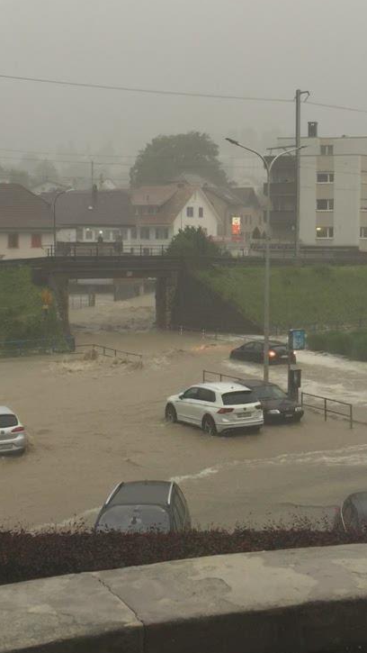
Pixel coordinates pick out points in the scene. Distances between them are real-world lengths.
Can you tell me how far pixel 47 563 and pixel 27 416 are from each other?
86.1ft

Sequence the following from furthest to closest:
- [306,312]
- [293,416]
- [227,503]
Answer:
[306,312], [293,416], [227,503]

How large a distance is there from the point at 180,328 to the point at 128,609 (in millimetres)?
57796

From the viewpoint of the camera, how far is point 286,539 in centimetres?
798

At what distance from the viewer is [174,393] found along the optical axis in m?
37.1

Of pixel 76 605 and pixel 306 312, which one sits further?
pixel 306 312

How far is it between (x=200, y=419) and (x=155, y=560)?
864 inches

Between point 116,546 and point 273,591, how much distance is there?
10.4 feet

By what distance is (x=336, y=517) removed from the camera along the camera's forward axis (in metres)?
16.3

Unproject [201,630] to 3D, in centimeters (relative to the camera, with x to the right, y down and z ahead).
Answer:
(9, 140, 417)

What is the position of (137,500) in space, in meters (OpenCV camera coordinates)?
(-0.81, 3.02, 15.58)

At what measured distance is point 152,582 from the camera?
4.73 m

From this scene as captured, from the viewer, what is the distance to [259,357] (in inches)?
1779

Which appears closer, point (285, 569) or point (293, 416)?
point (285, 569)

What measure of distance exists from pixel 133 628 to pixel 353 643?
1107 mm

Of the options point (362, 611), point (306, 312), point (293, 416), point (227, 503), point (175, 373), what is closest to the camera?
point (362, 611)

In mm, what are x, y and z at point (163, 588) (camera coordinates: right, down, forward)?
(-104, 1345, 4624)

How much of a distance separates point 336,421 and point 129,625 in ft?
90.3

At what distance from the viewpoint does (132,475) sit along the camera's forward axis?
23.9 metres

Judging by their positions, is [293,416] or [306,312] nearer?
[293,416]

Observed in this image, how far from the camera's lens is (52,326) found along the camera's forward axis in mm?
53330

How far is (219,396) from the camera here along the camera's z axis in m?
28.4

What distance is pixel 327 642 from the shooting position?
4351mm
